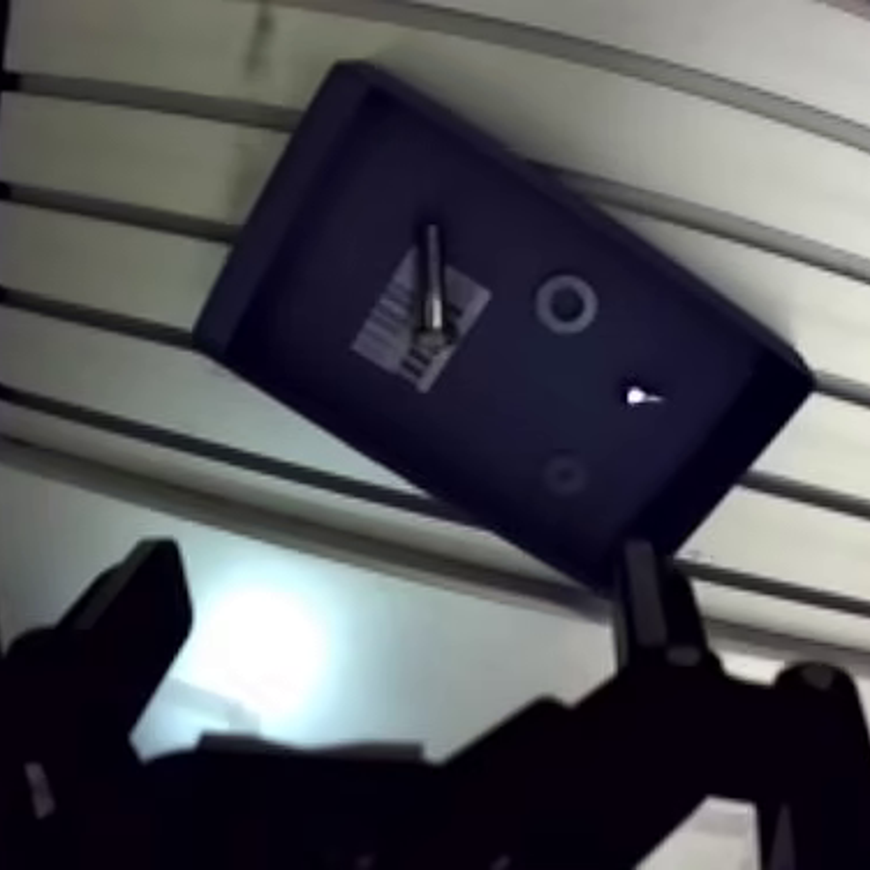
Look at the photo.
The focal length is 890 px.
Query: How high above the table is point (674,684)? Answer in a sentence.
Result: Its height is 24.4 cm.
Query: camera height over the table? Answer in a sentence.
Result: It's 33.5 cm up.
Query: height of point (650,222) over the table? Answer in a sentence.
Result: It's 0.0 cm up.
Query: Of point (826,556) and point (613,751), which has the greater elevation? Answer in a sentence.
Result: Point (613,751) is higher.
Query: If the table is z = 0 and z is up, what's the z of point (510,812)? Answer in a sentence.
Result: Its height is 27.2 cm.
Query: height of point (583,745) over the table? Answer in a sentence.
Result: Its height is 26.0 cm.
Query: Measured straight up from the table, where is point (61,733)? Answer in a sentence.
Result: Its height is 26.4 cm.
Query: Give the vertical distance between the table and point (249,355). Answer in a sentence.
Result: Its height is 1.7 cm.
